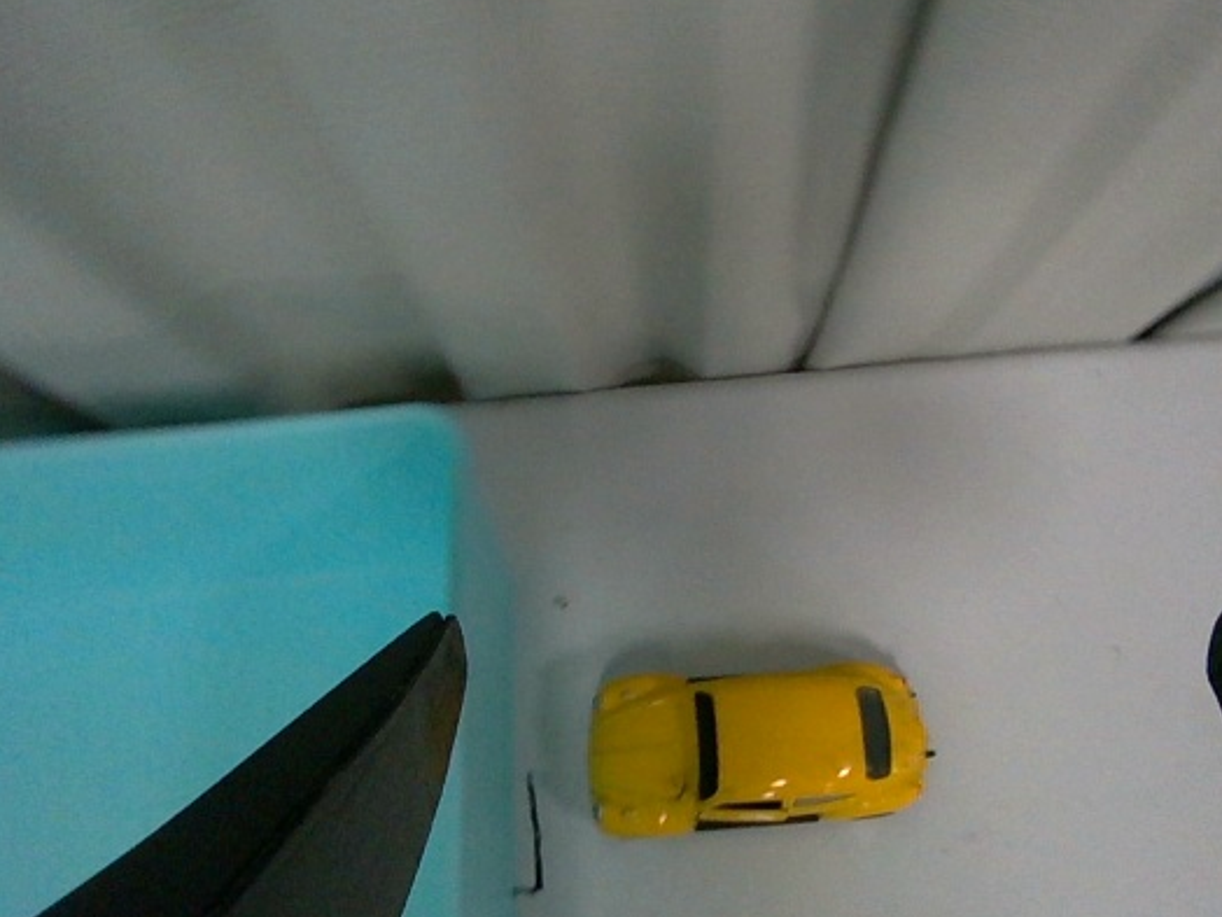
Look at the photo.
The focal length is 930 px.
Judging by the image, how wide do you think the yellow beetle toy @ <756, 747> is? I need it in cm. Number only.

4.1

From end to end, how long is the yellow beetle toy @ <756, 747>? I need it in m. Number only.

0.101

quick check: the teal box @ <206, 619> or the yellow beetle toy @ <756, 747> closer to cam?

yellow beetle toy

